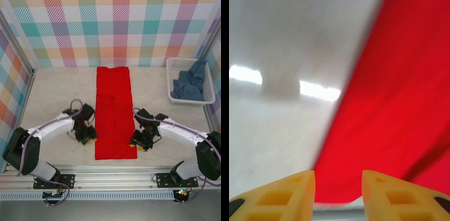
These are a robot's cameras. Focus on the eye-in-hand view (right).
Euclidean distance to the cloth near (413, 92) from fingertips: 9 centimeters
